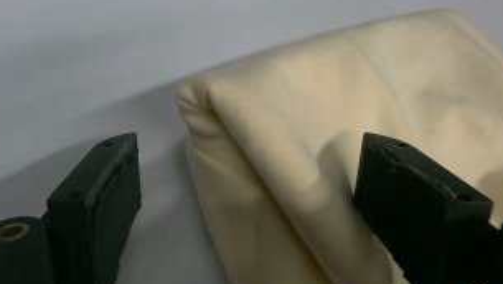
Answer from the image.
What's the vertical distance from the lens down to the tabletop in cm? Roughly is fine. 11 cm
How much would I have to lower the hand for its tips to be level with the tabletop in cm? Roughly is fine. 2 cm
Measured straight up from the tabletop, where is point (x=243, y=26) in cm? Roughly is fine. 0 cm
